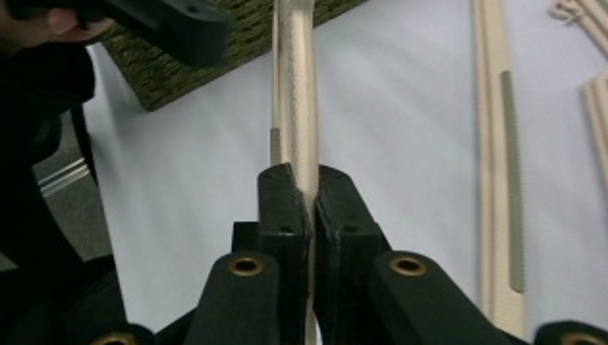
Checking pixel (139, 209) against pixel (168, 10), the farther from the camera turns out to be pixel (139, 209).
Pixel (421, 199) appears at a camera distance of 9.6 inches.
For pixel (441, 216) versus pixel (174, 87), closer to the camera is pixel (441, 216).
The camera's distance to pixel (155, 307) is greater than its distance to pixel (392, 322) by 6.6 inches.
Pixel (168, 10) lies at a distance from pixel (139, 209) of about 7.8 inches.
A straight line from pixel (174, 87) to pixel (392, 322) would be 12.8 inches long.
